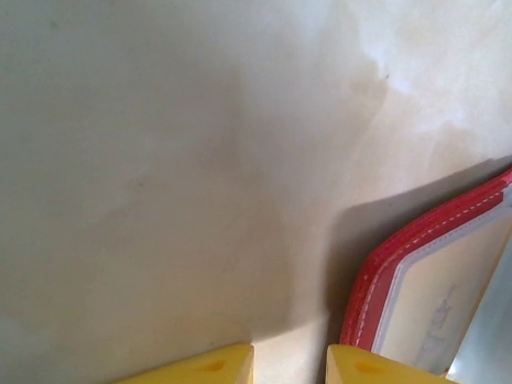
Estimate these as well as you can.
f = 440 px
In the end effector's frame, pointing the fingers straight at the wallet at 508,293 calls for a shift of 0.082 meters right and 0.028 meters down.
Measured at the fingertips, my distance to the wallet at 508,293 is 0.106 meters.
